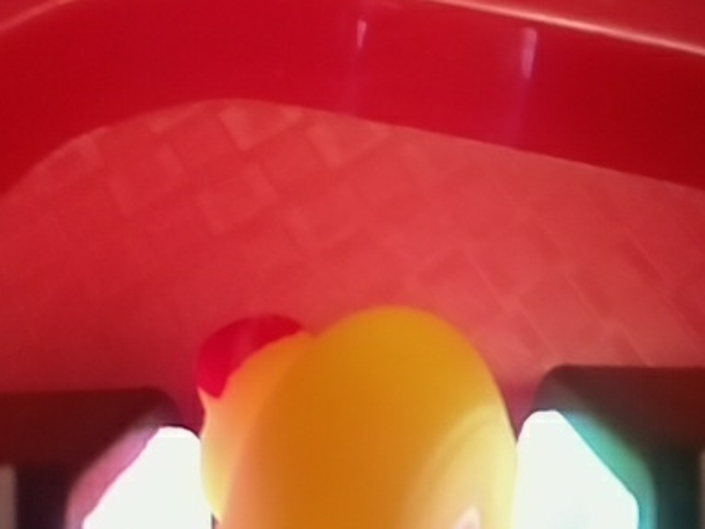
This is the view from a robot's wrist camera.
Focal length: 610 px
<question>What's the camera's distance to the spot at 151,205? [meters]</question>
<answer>about 0.075 m</answer>
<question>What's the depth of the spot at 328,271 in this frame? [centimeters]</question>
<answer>about 7.3 cm</answer>
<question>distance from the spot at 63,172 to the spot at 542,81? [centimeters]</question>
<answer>about 6.1 cm</answer>
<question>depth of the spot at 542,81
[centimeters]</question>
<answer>about 6.9 cm</answer>
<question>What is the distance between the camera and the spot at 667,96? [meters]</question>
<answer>about 0.068 m</answer>
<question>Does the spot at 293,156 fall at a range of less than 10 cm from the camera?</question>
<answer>yes</answer>
